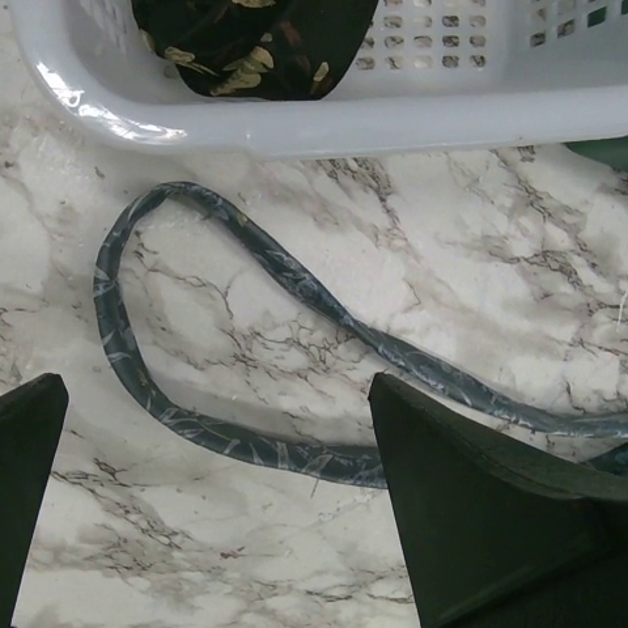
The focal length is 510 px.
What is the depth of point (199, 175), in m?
0.254
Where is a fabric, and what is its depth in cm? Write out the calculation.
Position in the image: (238, 49)
Opposite edges: (152, 50), (357, 50)
Size in the image = 357 - 152 = 205 px
Physical size ≈ 7.9 cm
Distance from the camera = focal length · physical size / size in the image = 510 · 7.9 / 205 = 19.7 cm
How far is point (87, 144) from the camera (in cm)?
24.2
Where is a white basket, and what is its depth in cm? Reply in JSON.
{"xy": [448, 72], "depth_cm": 26.8}
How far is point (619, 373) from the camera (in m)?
0.325
